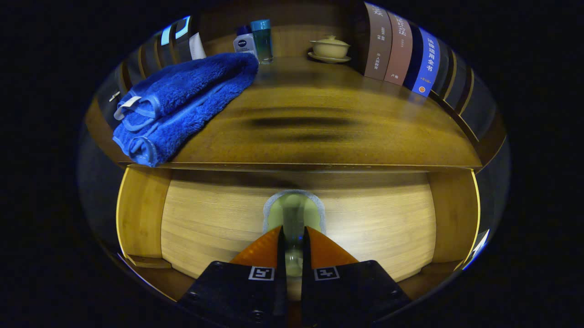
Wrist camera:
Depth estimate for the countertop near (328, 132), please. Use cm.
Roughly 9.8 centimetres from the viewpoint.
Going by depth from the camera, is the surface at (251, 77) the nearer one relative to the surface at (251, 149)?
No.
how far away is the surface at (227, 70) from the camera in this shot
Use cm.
Somewhere near 11.0 centimetres.
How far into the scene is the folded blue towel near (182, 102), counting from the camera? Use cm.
Looks like 8.4 centimetres.
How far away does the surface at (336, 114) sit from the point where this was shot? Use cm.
Looks like 10.9 centimetres.
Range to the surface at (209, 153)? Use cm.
The surface at (209, 153) sits about 9.2 centimetres away.
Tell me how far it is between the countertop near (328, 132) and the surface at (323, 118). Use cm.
Roughly 1.8 centimetres in a straight line.
